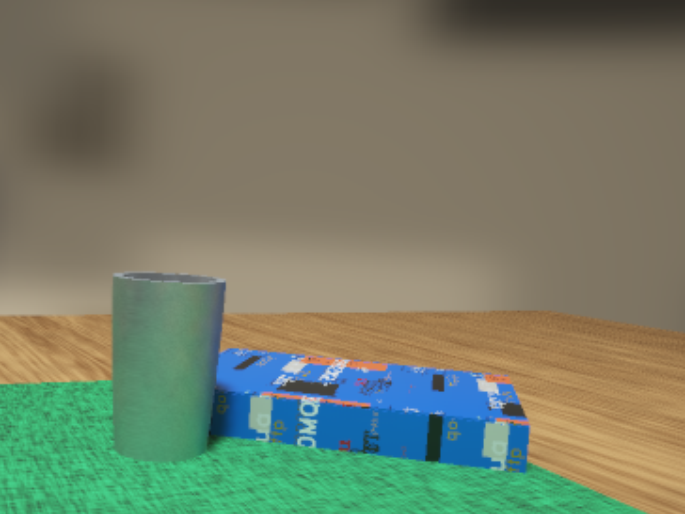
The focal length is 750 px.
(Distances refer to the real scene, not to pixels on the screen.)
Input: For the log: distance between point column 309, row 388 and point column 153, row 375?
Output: 4.3 inches
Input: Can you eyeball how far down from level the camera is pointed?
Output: 2°
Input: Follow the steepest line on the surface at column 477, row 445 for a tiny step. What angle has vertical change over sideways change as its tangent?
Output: 90°
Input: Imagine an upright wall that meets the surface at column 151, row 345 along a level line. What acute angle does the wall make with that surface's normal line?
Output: 87°
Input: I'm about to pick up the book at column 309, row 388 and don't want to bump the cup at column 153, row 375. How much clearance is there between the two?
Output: 0.3 inches
